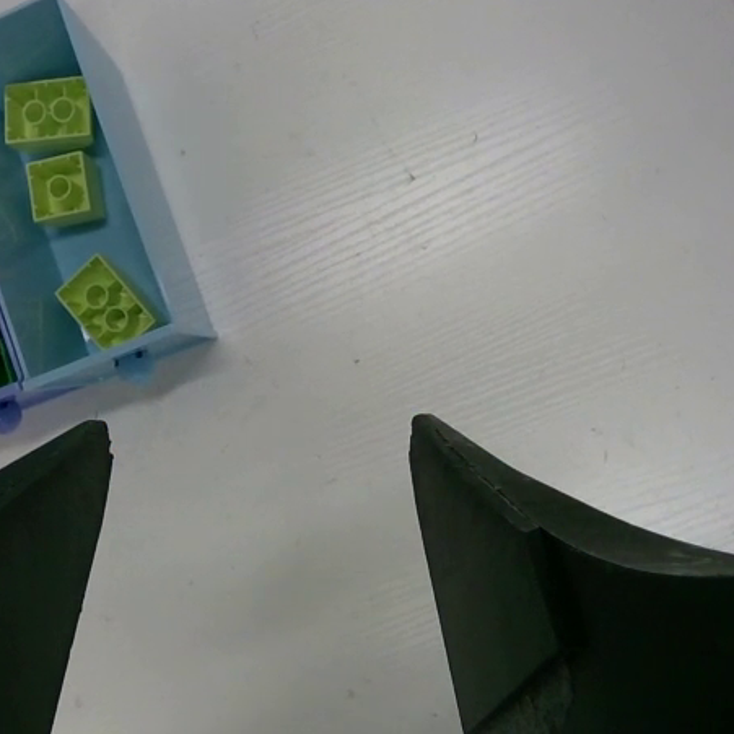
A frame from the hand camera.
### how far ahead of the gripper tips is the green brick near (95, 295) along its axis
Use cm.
15.4 cm

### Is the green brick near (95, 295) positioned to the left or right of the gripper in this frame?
Left

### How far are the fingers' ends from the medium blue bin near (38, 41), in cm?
26.0 cm

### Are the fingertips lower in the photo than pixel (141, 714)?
No

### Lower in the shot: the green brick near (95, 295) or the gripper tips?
The gripper tips

